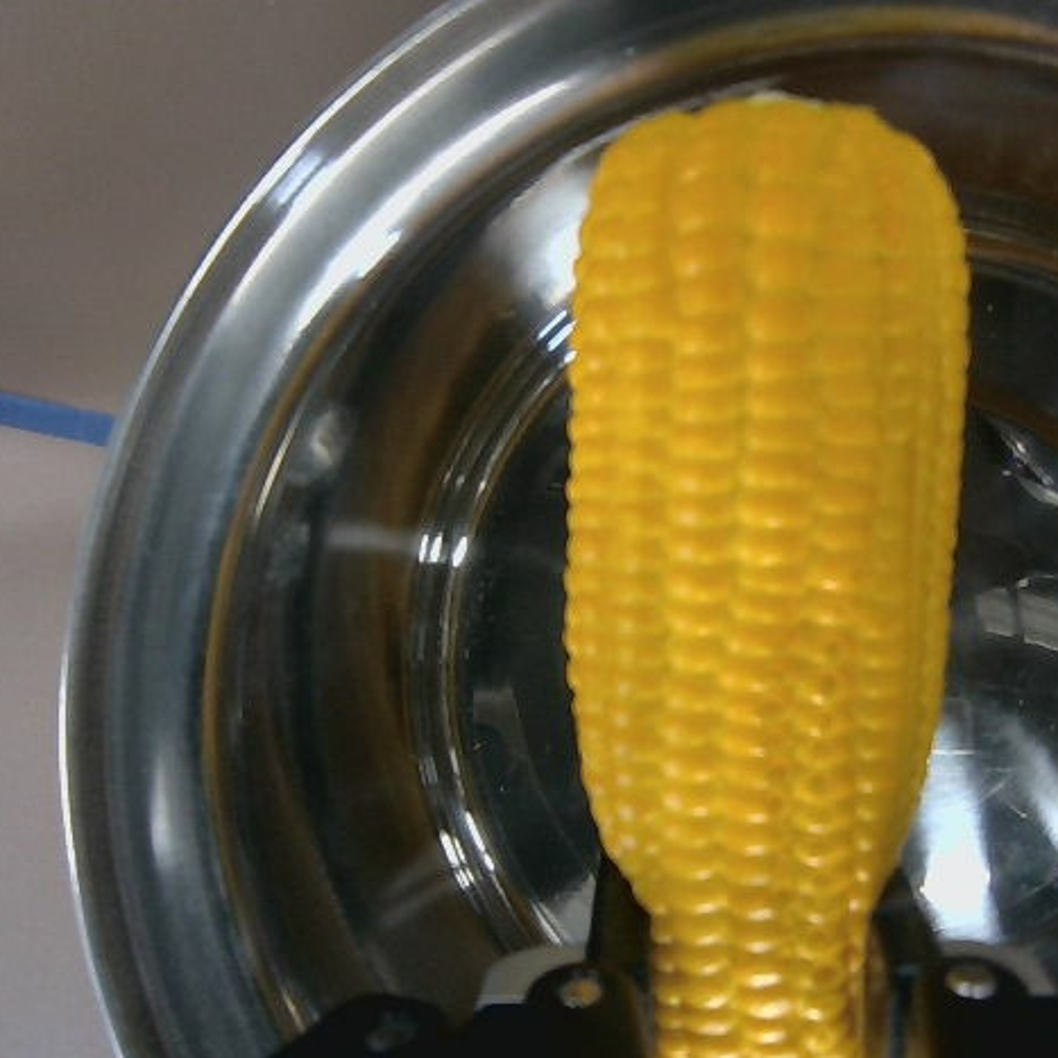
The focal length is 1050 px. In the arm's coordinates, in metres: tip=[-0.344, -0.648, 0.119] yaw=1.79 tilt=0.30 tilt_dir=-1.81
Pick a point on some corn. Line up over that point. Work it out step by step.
Corn: at (766, 542)
Where the gripper would land: (742, 898)
Gap right in the image ≈ 0.010 m
Gap up in the image ≈ 0.054 m
Image right, in the arm's axes = (cos(yaw), sin(yaw)) = (cos(1.79), sin(1.79)) = (-0.217, 0.976)
Image up, in the arm's axes = (-sin(yaw), cos(yaw)) = (-0.976, -0.217)
Move = gap right × image right + gap up × image up = 0.010 × (-0.217, 0.976) + 0.054 × (-0.976, -0.217) = (-0.055, -0.002) m
Goal = tip + move = (-0.344, -0.648) + (-0.055, -0.002) = (-0.399, -0.650) m
Length of the move = √((-0.055)² + (-0.002)²) = 0.055 m
Lined up to begin with (within 0.02 m)? 0.055 ≥ 0.02, so no
